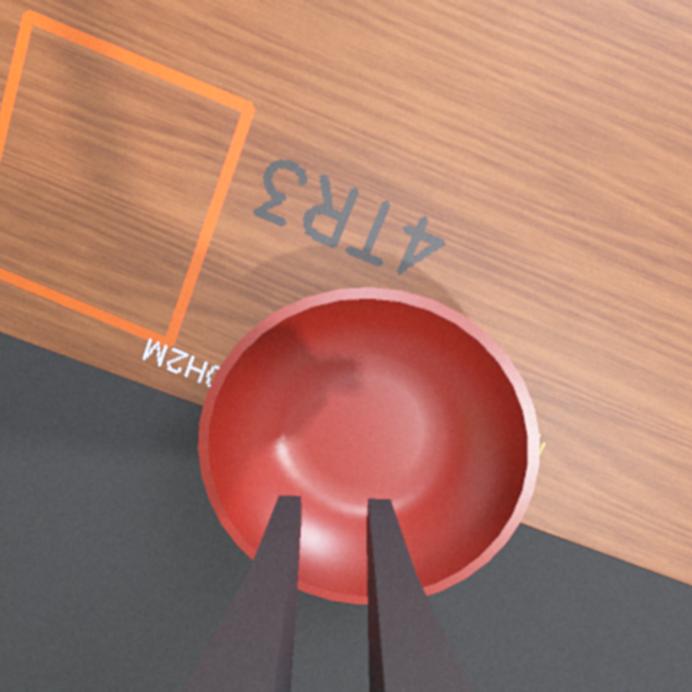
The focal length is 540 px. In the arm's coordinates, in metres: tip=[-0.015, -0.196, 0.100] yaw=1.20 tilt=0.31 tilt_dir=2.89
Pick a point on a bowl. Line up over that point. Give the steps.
Bowl: at (371, 431)
Going straight down, the gripper lands at: (341, 438)
Error right in the picture ≈ 0.009 m
Error up in the picture ≈ 0.004 m
Picture right, in the arm's axes = (cos(yaw), sin(yaw)) = (cos(1.20), sin(1.20)) = (0.362, 0.932)
Picture up, in the arm's axes = (-sin(yaw), cos(yaw)) = (-0.932, 0.362)
Move = error right · picture right + error up · picture up = 0.009 · (0.362, 0.932) + 0.004 · (-0.932, 0.362) = (0.000, 0.010) m
Goal = tip + move = (-0.015, -0.196) + (0.000, 0.010) = (-0.015, -0.186) m
Distance to move = √(0.000² + 0.010²) = 0.010 m
Lined up already (within 0.02 m)? 0.010 < 0.02, so yes
